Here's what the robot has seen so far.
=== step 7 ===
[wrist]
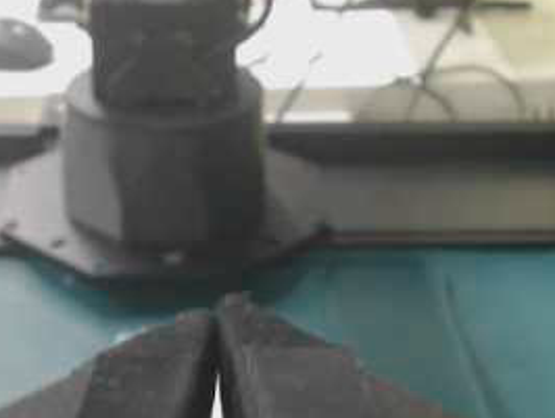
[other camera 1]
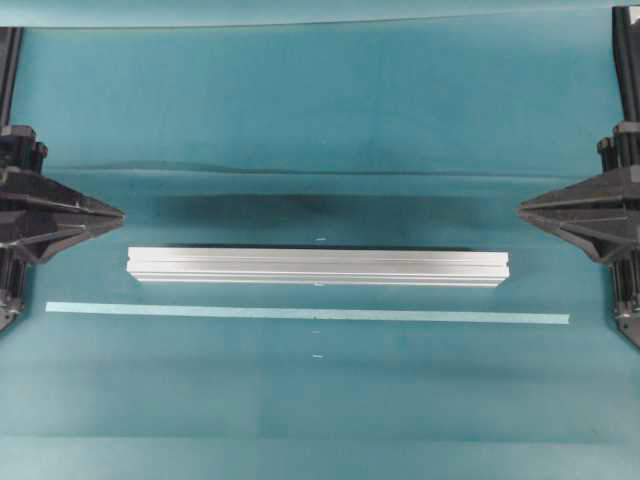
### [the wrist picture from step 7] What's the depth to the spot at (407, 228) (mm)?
approx. 778 mm

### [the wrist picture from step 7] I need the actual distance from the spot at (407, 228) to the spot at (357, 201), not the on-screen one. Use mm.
approx. 41 mm

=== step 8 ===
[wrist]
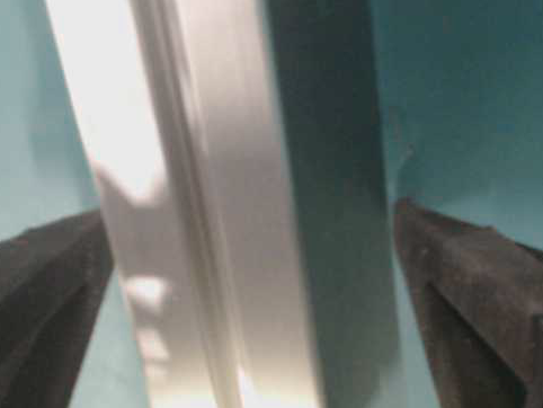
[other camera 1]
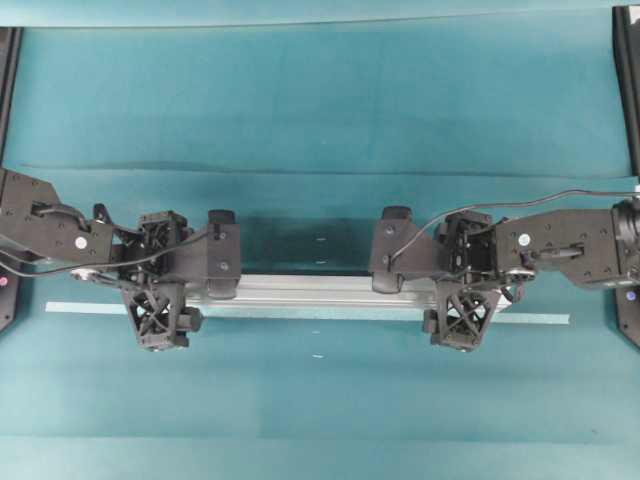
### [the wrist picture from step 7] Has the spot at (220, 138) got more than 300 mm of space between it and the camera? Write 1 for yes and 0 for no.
1

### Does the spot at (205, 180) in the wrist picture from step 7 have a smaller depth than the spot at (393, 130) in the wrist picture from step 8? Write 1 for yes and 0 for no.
0

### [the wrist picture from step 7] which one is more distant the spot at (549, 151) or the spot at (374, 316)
the spot at (549, 151)

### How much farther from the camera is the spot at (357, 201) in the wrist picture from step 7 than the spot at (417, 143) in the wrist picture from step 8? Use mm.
641 mm

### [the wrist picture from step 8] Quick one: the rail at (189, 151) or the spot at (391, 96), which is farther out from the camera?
the spot at (391, 96)

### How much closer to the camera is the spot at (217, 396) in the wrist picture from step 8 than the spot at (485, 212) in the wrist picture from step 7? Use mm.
679 mm

